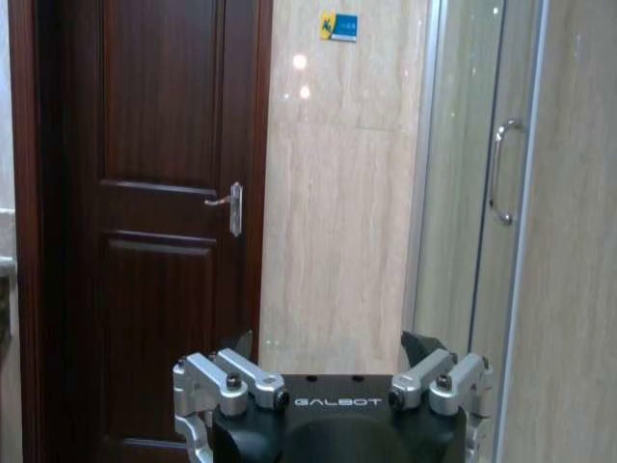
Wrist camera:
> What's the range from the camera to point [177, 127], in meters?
1.157 meters
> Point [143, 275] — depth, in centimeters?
119.2 centimeters
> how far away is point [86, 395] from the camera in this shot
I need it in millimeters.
1222 millimeters
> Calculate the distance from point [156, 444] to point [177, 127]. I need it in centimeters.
94.1 centimeters
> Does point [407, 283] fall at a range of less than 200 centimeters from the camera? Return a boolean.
true
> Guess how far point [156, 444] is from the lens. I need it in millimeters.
1236 millimeters
